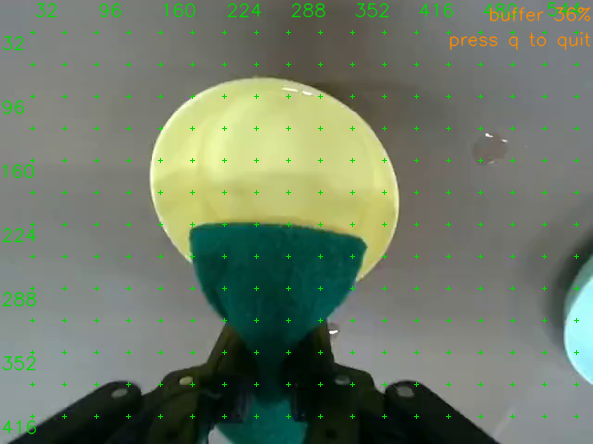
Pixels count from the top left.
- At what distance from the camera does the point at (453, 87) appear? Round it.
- 0.17 meters.
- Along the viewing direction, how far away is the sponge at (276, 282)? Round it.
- 0.12 meters.
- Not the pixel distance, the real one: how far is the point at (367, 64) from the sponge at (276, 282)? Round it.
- 0.12 meters.
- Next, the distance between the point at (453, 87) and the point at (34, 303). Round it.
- 0.36 meters.
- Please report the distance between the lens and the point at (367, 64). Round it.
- 0.17 meters.
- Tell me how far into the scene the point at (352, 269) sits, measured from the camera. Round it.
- 0.13 meters.
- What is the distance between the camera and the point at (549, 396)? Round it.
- 0.28 meters.
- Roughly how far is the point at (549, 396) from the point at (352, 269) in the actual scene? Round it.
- 0.27 meters.
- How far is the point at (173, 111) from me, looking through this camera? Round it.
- 0.20 meters.
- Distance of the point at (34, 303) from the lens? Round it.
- 0.31 meters.
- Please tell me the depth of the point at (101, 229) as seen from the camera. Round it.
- 0.25 meters.
